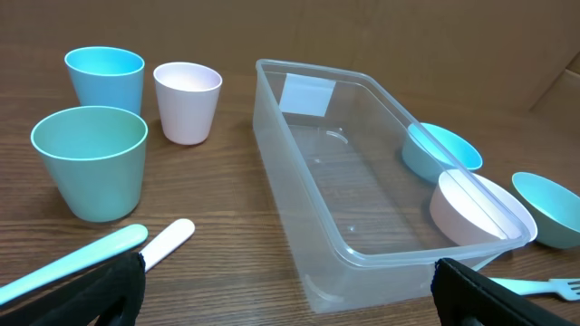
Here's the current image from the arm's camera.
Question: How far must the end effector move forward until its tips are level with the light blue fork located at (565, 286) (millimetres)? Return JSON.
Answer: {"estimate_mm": 173}

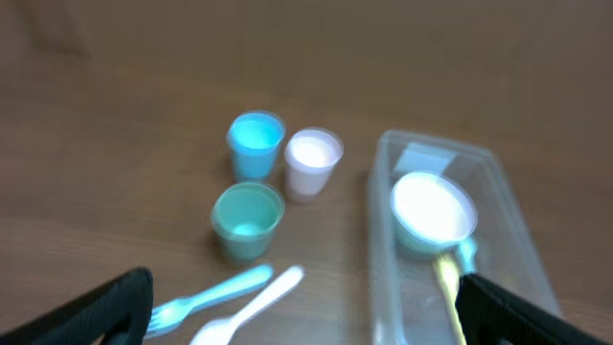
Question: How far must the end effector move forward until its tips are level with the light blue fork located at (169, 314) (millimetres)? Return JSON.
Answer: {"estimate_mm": 173}

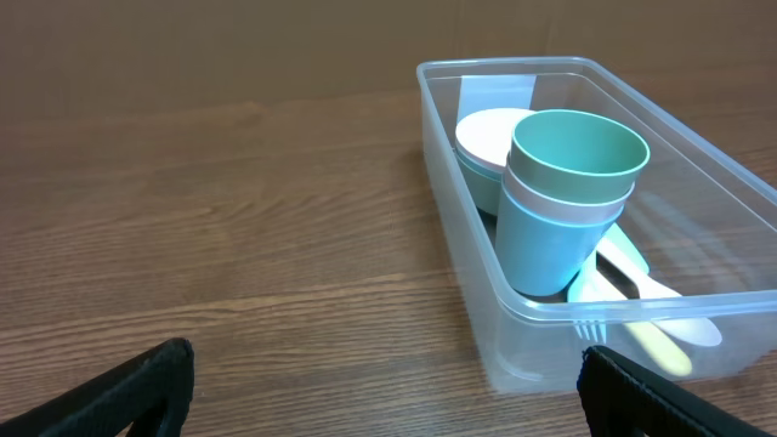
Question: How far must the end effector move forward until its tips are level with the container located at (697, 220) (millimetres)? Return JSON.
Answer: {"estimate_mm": 189}

